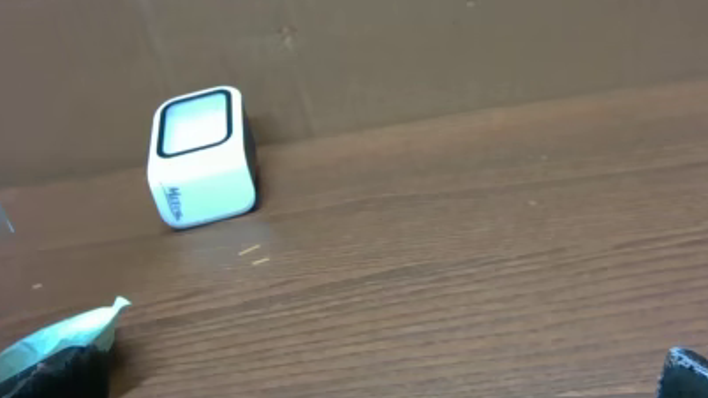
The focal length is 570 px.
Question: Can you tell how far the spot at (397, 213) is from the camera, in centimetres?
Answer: Around 46.8 cm.

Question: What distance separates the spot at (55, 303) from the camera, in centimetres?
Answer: Around 47.5 cm.

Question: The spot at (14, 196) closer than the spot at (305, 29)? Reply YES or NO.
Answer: NO.

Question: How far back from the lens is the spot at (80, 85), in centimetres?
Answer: Around 66.0 cm.

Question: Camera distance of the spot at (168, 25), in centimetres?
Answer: Around 60.6 cm.

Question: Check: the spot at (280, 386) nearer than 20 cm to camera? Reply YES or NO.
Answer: NO.

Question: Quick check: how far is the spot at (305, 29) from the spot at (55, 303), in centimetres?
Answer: Around 34.2 cm.

